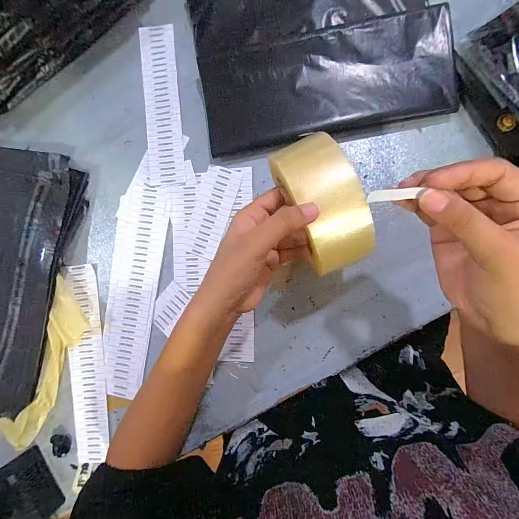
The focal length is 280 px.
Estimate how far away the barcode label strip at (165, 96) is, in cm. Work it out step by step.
Edges: (157, 25), (168, 184)
Actual size ≈ 19.8 cm
Size in the image = √((168 - 157)² + (184 - 25)²) = 159 px
Depth = focal length · actual size / size in the image = 280 · 19.8 / 159 = 34.9 cm
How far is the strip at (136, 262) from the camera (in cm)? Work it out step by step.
Edges: (145, 157), (107, 393)
Actual size ≈ 29.0 cm
Size in the image = √((145 - 107)² + (393 - 157)²) = 239 px
Depth = focal length · actual size / size in the image = 280 · 29.0 / 239 = 34.0 cm
